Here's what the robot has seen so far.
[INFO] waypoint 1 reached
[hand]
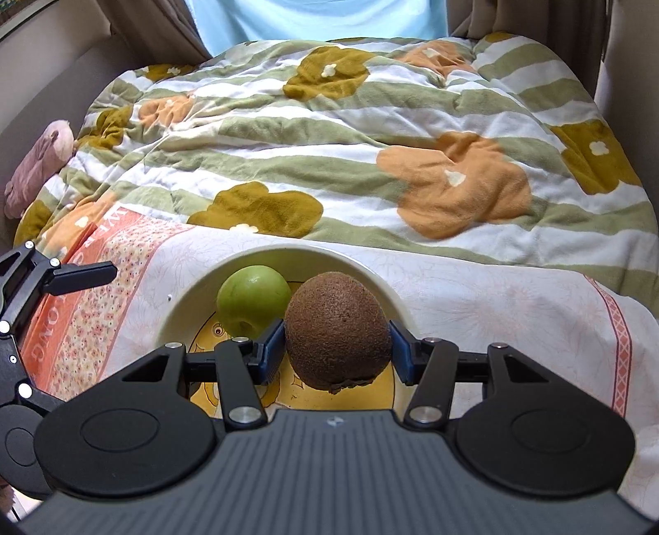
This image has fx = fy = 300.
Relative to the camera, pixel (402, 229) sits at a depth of 47 centimeters.
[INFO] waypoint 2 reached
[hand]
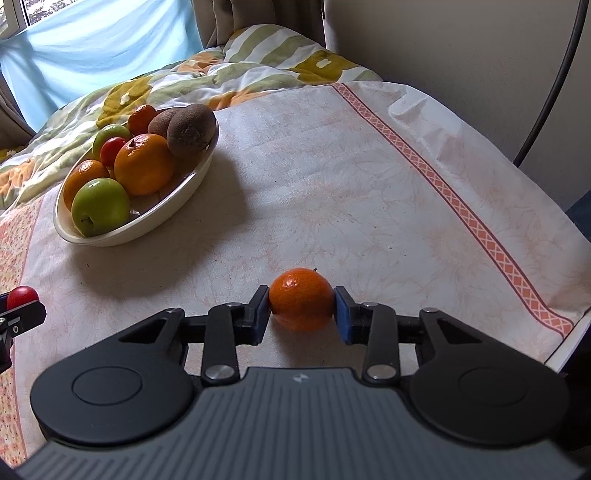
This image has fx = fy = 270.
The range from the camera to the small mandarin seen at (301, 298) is 12 centimeters.
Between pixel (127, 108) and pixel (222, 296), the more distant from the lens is pixel (127, 108).
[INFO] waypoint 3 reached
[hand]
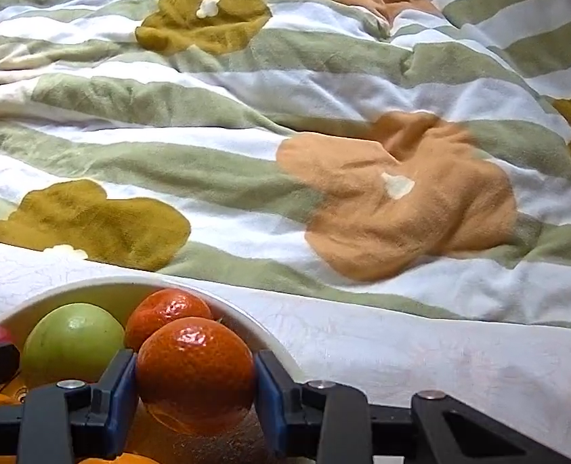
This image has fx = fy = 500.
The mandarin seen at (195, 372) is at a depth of 12 centimeters.
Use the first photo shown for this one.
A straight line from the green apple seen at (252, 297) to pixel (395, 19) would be 130 centimeters long.
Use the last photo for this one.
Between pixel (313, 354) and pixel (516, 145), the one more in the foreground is pixel (313, 354).
